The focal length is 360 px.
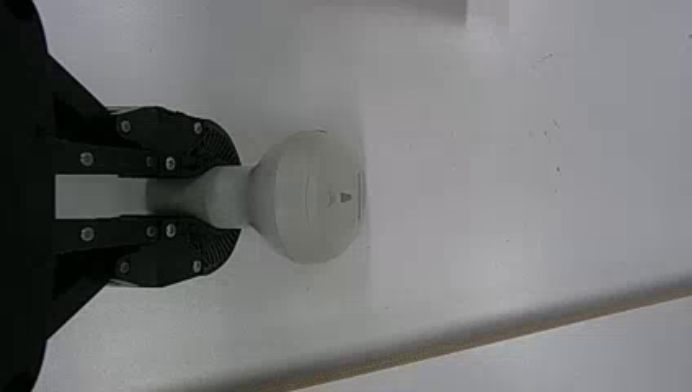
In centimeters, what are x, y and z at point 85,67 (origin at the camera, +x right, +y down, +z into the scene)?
(-15.2, -7.3, 20.1)

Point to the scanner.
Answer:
[314, 196]

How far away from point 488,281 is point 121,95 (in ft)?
0.882

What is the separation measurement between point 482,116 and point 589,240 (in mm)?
134

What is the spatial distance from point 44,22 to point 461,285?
302 mm

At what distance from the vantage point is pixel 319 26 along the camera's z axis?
0.234m

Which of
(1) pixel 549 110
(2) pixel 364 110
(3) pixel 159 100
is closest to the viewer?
(3) pixel 159 100

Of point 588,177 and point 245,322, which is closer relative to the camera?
point 245,322

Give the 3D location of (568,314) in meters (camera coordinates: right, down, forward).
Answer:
(0.167, 0.092, 0.270)

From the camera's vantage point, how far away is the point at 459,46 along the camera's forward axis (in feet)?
0.843

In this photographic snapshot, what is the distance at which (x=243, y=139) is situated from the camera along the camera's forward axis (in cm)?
22.0

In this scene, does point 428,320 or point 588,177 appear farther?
point 588,177

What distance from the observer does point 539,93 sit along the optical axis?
27.2 cm

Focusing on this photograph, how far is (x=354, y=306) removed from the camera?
0.234 m

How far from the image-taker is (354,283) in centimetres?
23.4

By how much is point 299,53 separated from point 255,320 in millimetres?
173

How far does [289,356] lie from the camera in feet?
0.732

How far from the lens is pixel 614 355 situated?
26.0cm
